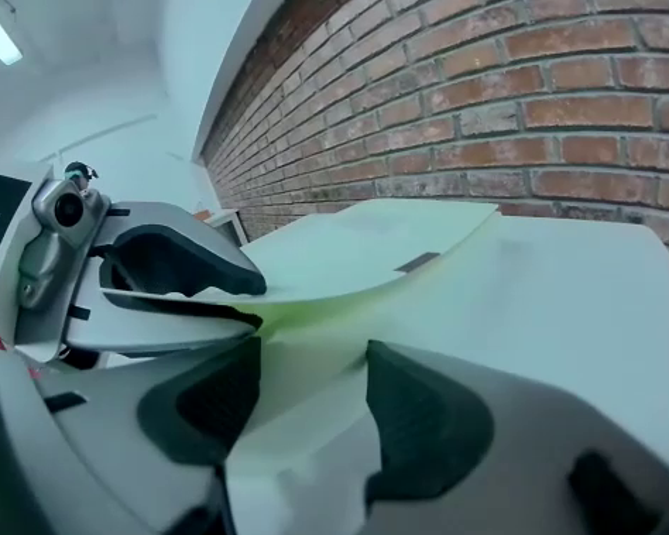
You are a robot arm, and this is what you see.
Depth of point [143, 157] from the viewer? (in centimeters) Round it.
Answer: 174 cm
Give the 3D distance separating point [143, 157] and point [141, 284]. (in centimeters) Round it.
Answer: 297 cm
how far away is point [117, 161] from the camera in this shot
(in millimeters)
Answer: 1588 mm
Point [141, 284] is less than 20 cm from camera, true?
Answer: yep
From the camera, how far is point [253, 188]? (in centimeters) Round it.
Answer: 128 cm
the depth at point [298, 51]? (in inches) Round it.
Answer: 19 in
